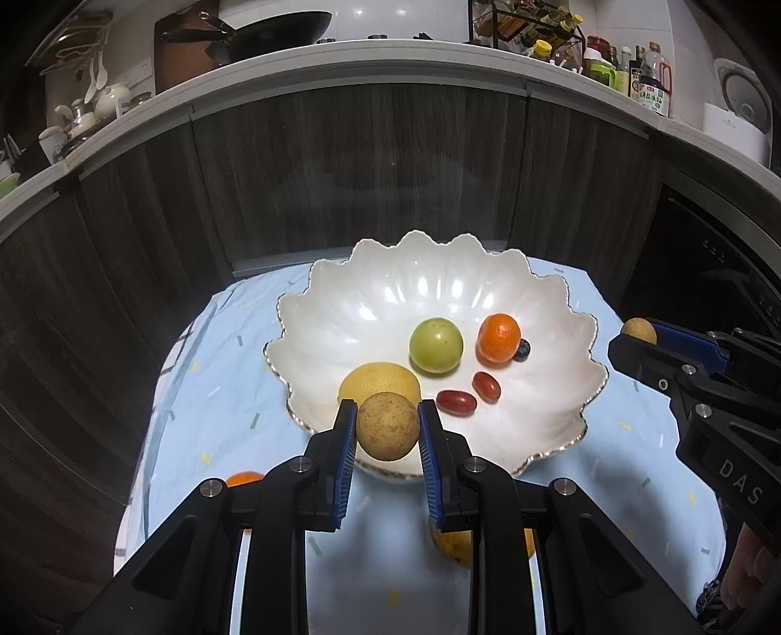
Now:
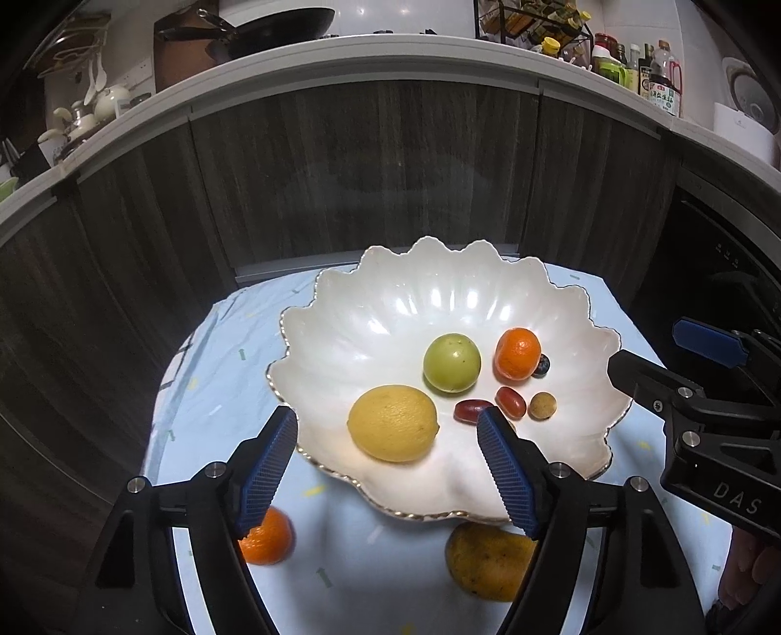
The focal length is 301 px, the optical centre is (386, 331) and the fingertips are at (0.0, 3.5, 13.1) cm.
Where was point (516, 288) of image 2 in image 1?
[499, 278]
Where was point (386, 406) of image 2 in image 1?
[372, 379]
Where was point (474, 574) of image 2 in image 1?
[456, 540]
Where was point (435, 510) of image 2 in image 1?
[417, 472]
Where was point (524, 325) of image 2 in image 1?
[505, 311]
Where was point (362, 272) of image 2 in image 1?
[354, 263]
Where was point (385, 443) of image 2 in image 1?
[371, 412]
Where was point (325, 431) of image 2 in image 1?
[318, 405]
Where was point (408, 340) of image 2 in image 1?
[396, 325]
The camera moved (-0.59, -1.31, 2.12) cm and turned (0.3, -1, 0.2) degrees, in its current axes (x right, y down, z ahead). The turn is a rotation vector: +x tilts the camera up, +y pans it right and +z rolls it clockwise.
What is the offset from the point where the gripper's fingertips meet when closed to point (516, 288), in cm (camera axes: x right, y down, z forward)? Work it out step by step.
Same point in image 1: (499, 278)
Lens distortion: too large to triangulate
Depth by eye ≈ 29.5 cm
Right of the camera ≈ 13.7 cm
Down from the camera ≈ -4.6 cm
Offset = (right, down, depth) - fingertips = (13.7, -4.6, 29.5) - (0.0, 3.5, 13.1) = (13.7, -8.1, 16.4) cm
Between the fingers? no
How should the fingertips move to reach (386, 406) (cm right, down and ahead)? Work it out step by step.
Same point in image 1: (372, 379)
Lens distortion: too large to triangulate
Depth by eye ≈ 18.3 cm
Right of the camera = (x - centre x) · depth / focal length = (386 - 386) · 18.3 / 301 = 0.0 cm
Down from the camera = (y - centre y) · depth / focal length = (406 - 331) · 18.3 / 301 = 4.6 cm
Offset = (right, down, depth) - fingertips = (0.0, 4.6, 18.3) - (0.0, 3.5, 13.1) = (0.0, 1.1, 5.2) cm
Between the fingers? no
